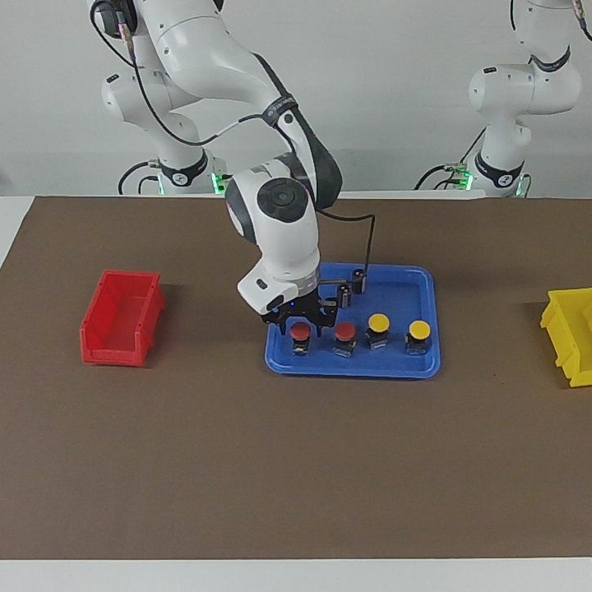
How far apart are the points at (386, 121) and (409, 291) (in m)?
0.94
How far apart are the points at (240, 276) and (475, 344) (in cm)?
51.7
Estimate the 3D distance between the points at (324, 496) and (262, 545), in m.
0.12
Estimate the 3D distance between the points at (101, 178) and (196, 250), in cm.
106.2
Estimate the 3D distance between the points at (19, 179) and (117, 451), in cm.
153.1
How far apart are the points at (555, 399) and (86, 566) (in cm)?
83.7
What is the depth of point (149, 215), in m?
1.20
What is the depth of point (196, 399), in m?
0.93
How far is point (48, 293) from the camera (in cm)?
106.1
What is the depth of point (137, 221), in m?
1.19
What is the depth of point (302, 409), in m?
0.93
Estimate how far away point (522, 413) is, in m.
0.93
